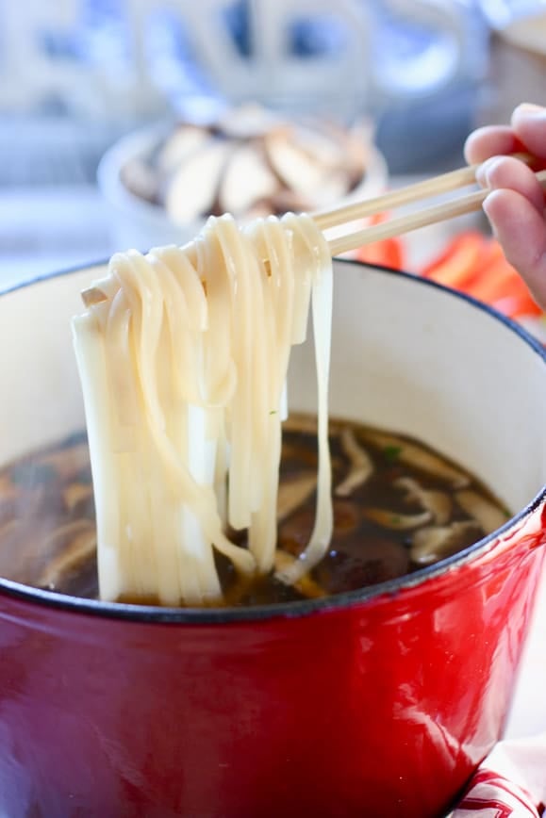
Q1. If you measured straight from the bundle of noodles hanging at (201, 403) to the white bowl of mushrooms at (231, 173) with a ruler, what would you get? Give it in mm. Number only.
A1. 355

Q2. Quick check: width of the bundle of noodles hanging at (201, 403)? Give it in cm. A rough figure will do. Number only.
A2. 9

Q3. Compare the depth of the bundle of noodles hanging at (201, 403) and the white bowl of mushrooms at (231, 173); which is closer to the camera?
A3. bundle of noodles hanging

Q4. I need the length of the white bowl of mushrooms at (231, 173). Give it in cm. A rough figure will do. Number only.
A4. 16

